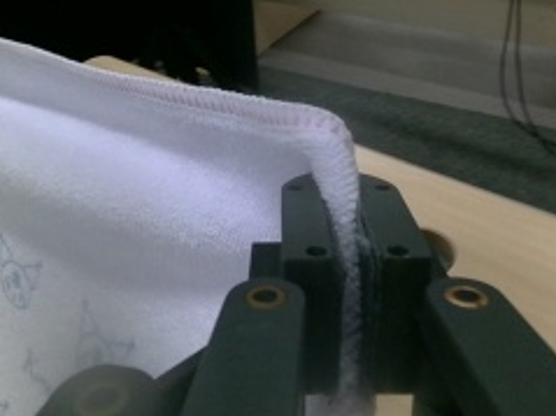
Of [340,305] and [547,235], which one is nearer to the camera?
[340,305]

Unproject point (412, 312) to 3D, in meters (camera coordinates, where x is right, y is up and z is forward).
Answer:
(0.022, -0.017, 0.081)

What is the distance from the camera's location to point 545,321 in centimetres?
32.2

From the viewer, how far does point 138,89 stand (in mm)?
141

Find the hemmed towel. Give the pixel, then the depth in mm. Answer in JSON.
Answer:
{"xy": [66, 198], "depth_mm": 163}

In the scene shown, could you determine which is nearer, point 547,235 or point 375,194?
point 375,194

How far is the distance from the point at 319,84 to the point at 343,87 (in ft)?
0.278

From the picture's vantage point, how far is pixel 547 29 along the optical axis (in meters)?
1.232

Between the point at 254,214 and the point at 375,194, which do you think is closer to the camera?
the point at 375,194

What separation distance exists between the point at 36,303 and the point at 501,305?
15.7cm

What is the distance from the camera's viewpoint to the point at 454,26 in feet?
4.479

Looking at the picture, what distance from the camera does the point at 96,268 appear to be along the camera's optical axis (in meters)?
0.165

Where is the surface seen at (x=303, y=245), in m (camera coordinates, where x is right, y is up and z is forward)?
(0.004, -0.006, 0.083)

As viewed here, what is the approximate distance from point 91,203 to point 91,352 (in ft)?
0.163

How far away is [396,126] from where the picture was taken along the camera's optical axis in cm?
151.4

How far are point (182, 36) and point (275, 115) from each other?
1330 mm

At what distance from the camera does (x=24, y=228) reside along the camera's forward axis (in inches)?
6.79

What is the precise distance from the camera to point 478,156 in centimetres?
136.7
